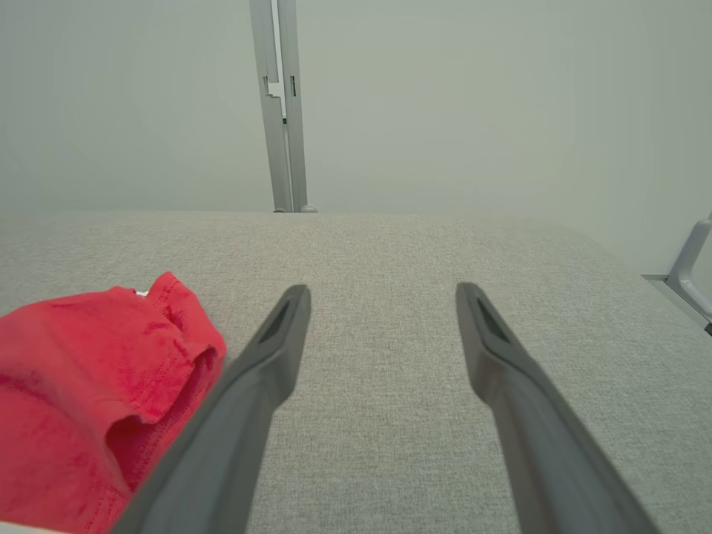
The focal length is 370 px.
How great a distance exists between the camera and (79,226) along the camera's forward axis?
433 mm

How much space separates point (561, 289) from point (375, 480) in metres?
0.256

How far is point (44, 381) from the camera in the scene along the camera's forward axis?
7.04 inches

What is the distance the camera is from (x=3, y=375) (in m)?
0.183

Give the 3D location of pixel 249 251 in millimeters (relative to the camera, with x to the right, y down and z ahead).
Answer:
(-109, -15, 378)

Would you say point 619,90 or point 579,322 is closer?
point 579,322

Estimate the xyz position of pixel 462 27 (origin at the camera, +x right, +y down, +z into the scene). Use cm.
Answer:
(19.2, -43.3, 64.4)

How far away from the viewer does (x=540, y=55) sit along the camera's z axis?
0.662 meters

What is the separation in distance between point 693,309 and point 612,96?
570mm

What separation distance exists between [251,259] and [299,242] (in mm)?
58

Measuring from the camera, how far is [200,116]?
28.42 inches

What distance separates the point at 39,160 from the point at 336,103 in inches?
24.96

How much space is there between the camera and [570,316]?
308 mm

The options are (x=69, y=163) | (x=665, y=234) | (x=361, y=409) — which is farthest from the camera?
(x=665, y=234)

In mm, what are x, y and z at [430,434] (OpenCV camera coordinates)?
(44, 99, 213)

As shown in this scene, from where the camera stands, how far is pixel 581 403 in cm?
23.3

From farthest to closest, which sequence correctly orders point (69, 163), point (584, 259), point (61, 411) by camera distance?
point (69, 163) → point (584, 259) → point (61, 411)

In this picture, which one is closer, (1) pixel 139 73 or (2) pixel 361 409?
(2) pixel 361 409

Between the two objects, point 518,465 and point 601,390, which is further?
point 601,390

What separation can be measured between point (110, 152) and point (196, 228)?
1.626ft

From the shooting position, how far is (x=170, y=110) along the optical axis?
71.5cm

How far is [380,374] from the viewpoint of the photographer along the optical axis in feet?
0.812

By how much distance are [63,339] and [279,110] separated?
63.1 centimetres
